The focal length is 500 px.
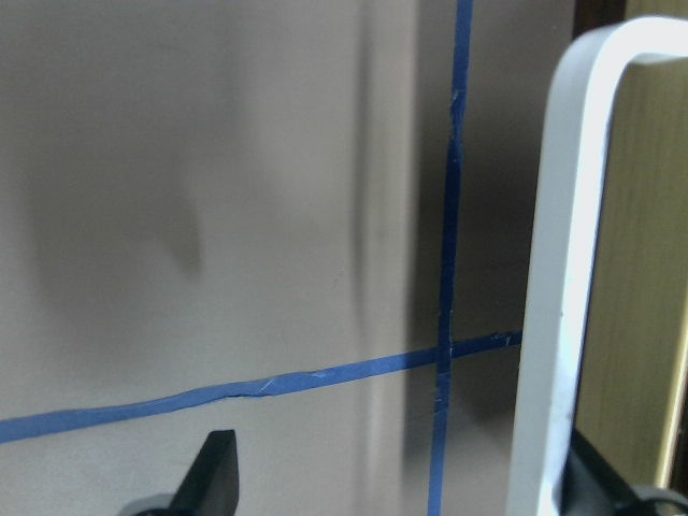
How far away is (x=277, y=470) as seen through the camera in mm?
265

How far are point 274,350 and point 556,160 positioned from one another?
16.9 cm

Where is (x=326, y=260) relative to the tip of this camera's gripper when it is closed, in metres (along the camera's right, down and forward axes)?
(-0.023, -0.057, 0.092)

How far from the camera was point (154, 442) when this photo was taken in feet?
0.764

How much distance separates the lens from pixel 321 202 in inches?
9.65

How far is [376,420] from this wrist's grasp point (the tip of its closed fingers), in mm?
131

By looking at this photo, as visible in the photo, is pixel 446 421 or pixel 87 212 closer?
pixel 87 212

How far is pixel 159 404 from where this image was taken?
230mm

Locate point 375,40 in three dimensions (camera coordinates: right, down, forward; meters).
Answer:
(0.014, -0.106, 0.240)

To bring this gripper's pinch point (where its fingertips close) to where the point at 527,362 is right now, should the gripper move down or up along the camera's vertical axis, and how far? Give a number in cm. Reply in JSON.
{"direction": "up", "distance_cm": 3.0}

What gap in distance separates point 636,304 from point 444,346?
0.156m

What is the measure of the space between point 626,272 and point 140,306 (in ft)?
0.617

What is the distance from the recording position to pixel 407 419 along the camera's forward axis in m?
0.297

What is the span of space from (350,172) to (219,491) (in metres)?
0.163

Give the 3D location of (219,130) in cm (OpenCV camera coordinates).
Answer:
(-5.5, -5.6, 21.7)

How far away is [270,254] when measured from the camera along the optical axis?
0.784ft

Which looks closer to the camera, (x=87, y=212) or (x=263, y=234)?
(x=87, y=212)

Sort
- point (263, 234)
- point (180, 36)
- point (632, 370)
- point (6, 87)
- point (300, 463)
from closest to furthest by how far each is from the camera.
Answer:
point (632, 370)
point (6, 87)
point (180, 36)
point (263, 234)
point (300, 463)

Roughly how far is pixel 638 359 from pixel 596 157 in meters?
0.068

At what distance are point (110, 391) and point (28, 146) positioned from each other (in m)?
0.107

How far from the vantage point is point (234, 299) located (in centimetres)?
23.6

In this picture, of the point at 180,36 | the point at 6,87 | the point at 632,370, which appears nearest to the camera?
the point at 632,370

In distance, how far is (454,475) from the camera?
32.2 cm

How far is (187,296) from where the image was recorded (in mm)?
226

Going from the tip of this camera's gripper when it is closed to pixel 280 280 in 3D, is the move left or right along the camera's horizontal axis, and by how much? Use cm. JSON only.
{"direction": "left", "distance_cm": 4.5}

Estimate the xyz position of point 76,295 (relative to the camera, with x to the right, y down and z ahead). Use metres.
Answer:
(-0.112, 0.015, 0.206)
